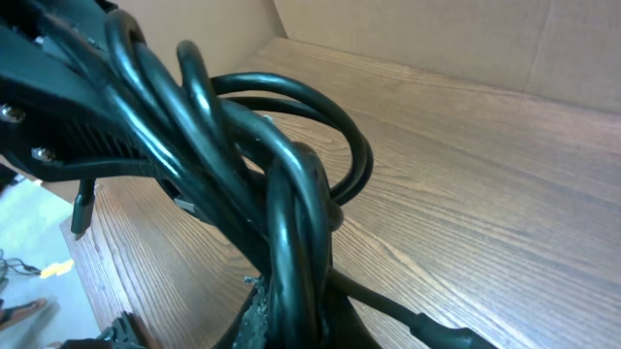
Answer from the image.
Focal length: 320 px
<question>depth of the spot at (500, 215)
Answer in a sentence.</question>
<answer>The z-distance from the camera to the spot at (500, 215) is 17.8 inches.</answer>
<question>depth of the spot at (266, 53)
Answer in a sentence.</question>
<answer>The z-distance from the camera to the spot at (266, 53) is 37.7 inches.</answer>
<question>depth of the spot at (34, 83)
Answer in a sentence.</question>
<answer>The z-distance from the camera to the spot at (34, 83) is 3.7 inches.</answer>
<question>depth of the spot at (442, 29)
Answer in a sentence.</question>
<answer>The z-distance from the camera to the spot at (442, 29) is 23.2 inches.</answer>
<question>depth of the spot at (42, 32)
Answer in a sentence.</question>
<answer>The z-distance from the camera to the spot at (42, 32) is 4.3 inches.</answer>
<question>depth of the spot at (232, 185)
Answer in a sentence.</question>
<answer>The z-distance from the camera to the spot at (232, 185) is 2.9 inches.</answer>
<question>What's the distance to the spot at (120, 49) from the camera position? Answer in a sentence.</question>
<answer>The camera sees the spot at (120, 49) at a depth of 3.1 inches.</answer>
